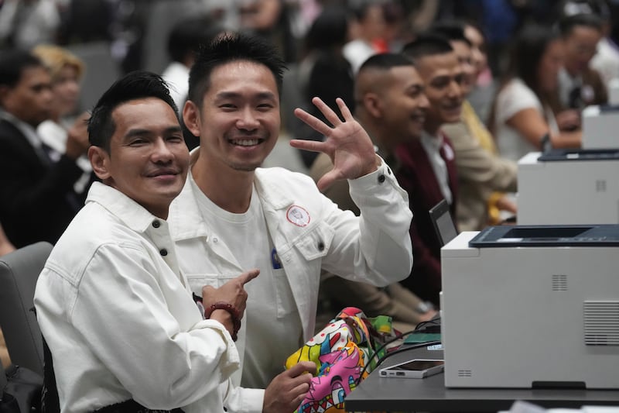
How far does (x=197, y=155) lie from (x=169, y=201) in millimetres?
1123

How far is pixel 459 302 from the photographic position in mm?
4625

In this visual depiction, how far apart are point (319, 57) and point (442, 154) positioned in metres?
4.79

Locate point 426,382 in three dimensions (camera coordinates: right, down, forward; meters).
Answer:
(0.27, 0.41, 4.82)

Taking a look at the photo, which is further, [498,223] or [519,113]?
[519,113]

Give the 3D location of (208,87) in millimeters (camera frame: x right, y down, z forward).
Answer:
(-292, -342, 5947)

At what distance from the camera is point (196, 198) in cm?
591

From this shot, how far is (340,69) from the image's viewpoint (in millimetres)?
13406

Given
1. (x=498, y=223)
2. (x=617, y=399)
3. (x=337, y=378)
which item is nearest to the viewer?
(x=617, y=399)

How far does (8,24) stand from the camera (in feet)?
70.8

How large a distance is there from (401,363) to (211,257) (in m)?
0.84

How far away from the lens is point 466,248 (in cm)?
462

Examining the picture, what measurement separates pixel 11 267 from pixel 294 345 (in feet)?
2.83

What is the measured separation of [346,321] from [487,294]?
1.11 metres

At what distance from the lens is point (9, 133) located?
377 inches

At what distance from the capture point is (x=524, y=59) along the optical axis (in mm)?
12928

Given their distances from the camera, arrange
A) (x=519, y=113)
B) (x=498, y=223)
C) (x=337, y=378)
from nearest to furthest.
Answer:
(x=337, y=378)
(x=498, y=223)
(x=519, y=113)

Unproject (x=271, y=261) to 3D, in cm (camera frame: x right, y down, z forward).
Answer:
(-11, 16, 598)

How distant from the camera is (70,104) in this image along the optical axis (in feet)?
40.5

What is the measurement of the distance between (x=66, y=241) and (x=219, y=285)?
3.55ft

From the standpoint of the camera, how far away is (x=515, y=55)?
514 inches

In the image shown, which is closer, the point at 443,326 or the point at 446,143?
the point at 443,326
